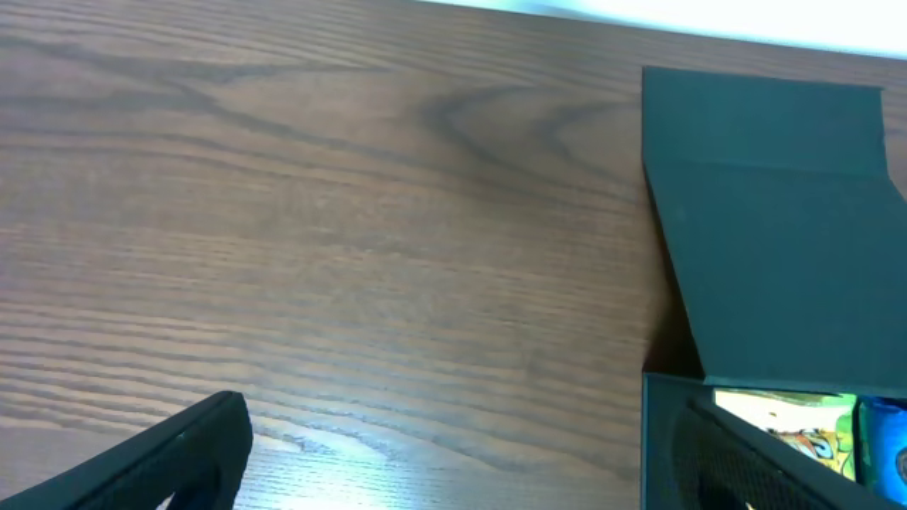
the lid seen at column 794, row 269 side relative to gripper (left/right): right
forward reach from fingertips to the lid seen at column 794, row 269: 19.9cm
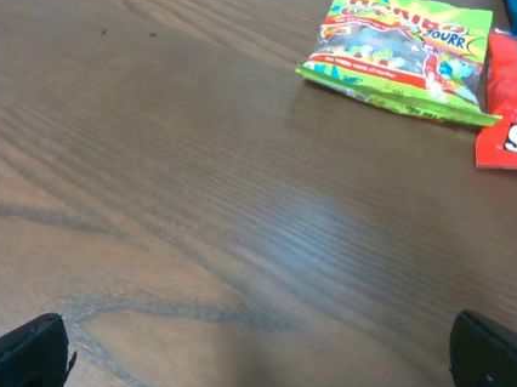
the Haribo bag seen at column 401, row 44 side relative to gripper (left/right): right
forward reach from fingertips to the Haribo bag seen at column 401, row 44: 25.6cm
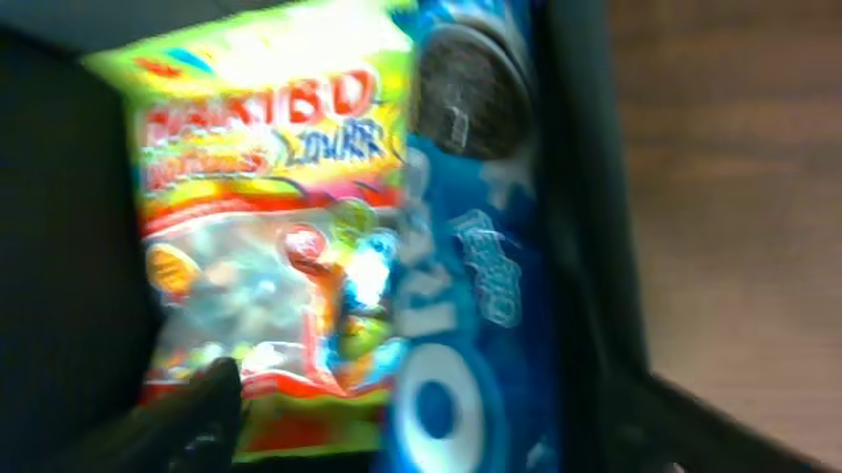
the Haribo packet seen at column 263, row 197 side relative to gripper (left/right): left
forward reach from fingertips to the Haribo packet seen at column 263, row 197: 8.4cm
